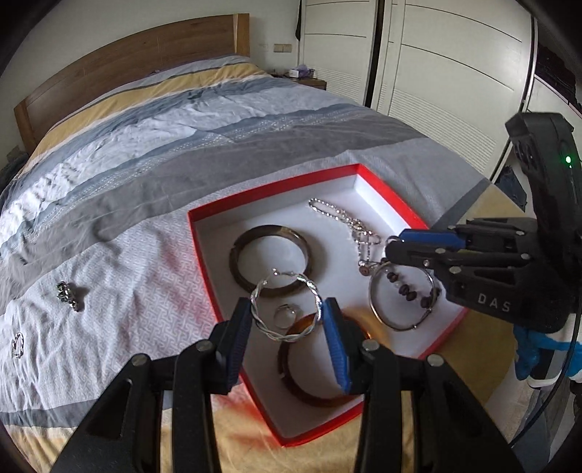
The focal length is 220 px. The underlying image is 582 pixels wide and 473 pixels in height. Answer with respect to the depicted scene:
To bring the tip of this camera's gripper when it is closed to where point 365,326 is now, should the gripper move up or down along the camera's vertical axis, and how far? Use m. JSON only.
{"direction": "down", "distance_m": 0.033}

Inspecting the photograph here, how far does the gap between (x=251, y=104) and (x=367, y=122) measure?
32.8 centimetres

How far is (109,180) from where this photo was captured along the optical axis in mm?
310

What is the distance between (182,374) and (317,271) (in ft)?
0.519

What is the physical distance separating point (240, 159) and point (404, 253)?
27.2 centimetres

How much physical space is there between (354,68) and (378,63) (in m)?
0.195

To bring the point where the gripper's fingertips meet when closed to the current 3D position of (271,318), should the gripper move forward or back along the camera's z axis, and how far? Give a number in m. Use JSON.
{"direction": "forward", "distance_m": 0.043}

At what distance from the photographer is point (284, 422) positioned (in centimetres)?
11.9

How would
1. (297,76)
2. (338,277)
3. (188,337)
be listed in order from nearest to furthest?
(188,337) < (338,277) < (297,76)

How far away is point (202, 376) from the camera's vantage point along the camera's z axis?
61 mm

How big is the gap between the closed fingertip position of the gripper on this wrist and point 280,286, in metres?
0.060

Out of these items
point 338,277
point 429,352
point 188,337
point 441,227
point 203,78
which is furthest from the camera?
point 203,78

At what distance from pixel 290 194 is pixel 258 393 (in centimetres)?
19.3

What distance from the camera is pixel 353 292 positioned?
191 millimetres

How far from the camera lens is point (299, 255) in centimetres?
21.2

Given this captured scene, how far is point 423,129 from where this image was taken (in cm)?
97.4

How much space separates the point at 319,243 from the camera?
0.222 meters

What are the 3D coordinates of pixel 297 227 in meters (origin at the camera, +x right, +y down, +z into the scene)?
(0.010, -0.018, 0.233)

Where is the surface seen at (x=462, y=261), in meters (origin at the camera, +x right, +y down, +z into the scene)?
(0.100, 0.010, 0.100)

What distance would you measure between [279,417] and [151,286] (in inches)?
6.25

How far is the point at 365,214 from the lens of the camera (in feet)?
0.816

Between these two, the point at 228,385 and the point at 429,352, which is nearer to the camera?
the point at 228,385

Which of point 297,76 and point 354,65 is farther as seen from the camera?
point 297,76

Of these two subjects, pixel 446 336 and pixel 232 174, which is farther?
pixel 232 174

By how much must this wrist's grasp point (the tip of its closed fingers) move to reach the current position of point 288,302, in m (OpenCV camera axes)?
(0.001, 0.013, 0.052)

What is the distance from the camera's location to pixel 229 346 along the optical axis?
0.078m

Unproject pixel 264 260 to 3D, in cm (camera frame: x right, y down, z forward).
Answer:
(-2.2, 1.4, 20.7)
